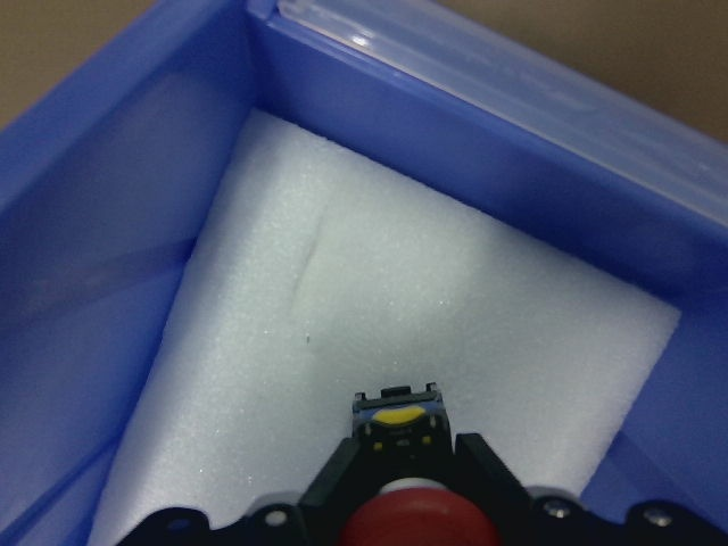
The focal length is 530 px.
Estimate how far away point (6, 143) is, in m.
0.091
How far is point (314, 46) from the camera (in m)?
0.145
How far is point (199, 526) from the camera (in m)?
0.107
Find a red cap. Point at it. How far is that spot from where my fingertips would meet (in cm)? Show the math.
Where the fingertips would meet: pixel (408, 464), depth ≈ 16.0 cm
Red cap: pixel (410, 521), depth ≈ 11.1 cm
Forward = object depth - fingertip depth = 11.1 - 16.0 = -4.9 cm
Right of the fingertips ≈ -0.3 cm
Down from the fingertips ≈ -0.5 cm
Straight-line distance = √(forward² + right² + down²) = √((-4.9)² + (-0.3)² + (-0.5)²) = 4.9 cm
